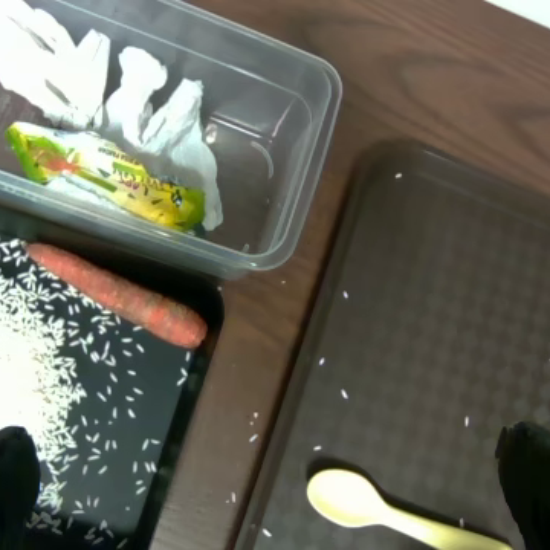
Prompt: If your gaze crosses the photo side to side and lands on the carrot stick @ (141, 304) earlier than the yellow spoon @ (344, 497), which edge is it heading toward, right or left?
Response: right

Prompt: For a grab at the centre of this view, which way should the robot correct to get the carrot stick @ (141, 304), right or left?
Response: left

